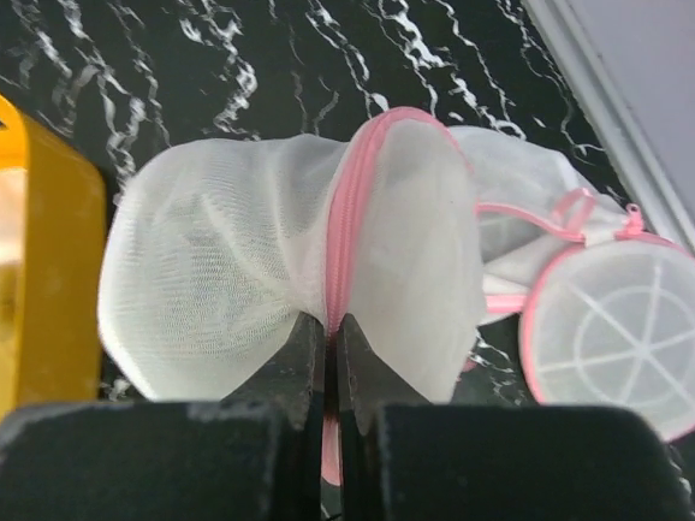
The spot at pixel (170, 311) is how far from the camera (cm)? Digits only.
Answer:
16.7
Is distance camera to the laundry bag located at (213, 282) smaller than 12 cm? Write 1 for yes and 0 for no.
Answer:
0
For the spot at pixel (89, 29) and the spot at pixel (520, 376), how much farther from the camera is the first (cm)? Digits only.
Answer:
6.9
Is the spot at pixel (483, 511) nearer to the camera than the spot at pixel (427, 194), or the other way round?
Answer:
spot at pixel (483, 511)
